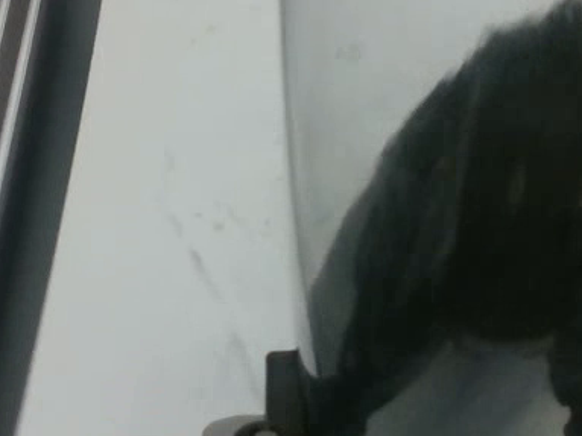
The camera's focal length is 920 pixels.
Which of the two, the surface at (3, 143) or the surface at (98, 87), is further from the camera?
surface at (3, 143)
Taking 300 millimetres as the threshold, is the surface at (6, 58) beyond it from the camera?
yes
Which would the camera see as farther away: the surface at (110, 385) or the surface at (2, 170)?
surface at (2, 170)
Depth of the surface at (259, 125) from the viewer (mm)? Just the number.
472
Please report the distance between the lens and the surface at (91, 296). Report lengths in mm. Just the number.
466
